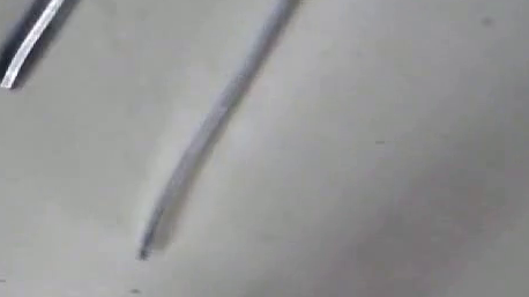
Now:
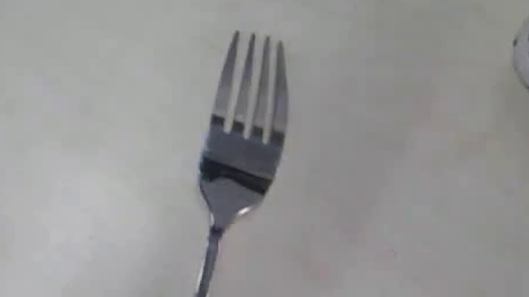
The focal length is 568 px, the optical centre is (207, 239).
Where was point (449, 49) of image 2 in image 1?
out of view
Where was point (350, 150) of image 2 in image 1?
out of view
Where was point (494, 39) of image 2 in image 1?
out of view
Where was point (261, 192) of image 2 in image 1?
out of view
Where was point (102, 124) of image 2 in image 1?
out of view
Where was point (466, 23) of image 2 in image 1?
out of view
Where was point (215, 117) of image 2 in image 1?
out of view
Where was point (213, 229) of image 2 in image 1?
out of view
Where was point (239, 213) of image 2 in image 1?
out of view
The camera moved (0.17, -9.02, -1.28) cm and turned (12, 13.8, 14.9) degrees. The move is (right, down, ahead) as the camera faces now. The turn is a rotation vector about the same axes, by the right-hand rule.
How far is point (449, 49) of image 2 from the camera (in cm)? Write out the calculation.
Same point in image 1: out of view, so can't triangulate
Depth by eye ~ 21.8 cm
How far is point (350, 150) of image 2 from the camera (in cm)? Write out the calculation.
Same point in image 1: out of view, so can't triangulate
Depth by eye ~ 21.0 cm
